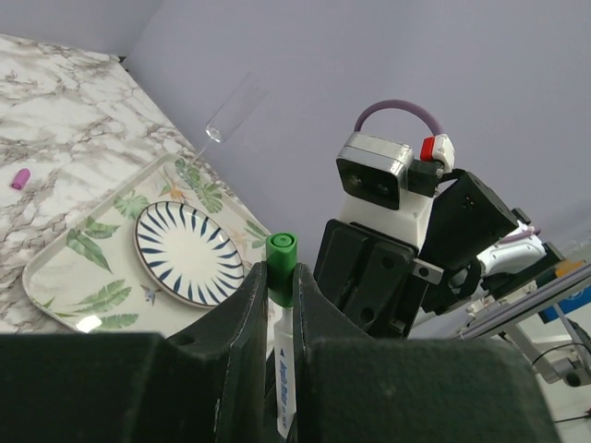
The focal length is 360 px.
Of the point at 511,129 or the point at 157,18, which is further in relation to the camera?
the point at 157,18

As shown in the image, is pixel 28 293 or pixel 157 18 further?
pixel 157 18

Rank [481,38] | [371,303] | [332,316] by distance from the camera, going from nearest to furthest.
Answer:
[332,316], [371,303], [481,38]

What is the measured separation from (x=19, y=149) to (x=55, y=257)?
17.9 centimetres

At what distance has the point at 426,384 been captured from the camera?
0.100ft

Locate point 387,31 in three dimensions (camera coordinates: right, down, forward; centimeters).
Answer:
(18.2, -39.6, 73.2)

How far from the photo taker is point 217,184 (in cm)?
81.6

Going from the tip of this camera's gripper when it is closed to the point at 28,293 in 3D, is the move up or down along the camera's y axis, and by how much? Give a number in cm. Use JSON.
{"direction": "down", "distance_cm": 5.1}

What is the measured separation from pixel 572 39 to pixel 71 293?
91.4cm

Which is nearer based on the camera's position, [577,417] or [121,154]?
[121,154]

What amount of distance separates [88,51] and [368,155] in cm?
82.1

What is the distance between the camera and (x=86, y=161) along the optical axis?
56.8 cm

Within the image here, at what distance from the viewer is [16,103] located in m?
0.535

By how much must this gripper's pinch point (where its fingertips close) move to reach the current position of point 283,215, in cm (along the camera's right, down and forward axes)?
(-2.8, -4.5, 74.8)

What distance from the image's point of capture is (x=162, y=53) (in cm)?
86.9

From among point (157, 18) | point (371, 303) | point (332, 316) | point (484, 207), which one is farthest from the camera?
point (157, 18)

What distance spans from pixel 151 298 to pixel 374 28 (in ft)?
2.179

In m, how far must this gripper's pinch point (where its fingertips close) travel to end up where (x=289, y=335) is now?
0.029

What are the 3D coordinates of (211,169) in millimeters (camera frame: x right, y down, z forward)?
(-204, -133, 848)

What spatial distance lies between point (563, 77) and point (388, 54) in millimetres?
334

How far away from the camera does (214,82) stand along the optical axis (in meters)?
0.853

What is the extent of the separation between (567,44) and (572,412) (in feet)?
8.106

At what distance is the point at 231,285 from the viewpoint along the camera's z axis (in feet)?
2.012

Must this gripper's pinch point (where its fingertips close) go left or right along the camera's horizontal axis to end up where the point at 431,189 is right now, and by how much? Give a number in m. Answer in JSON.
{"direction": "right", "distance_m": 0.086}

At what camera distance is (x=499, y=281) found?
50.9 centimetres

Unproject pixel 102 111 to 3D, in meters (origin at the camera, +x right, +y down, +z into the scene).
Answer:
(-0.369, -0.217, 0.678)

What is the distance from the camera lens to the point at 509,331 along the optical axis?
0.804 metres
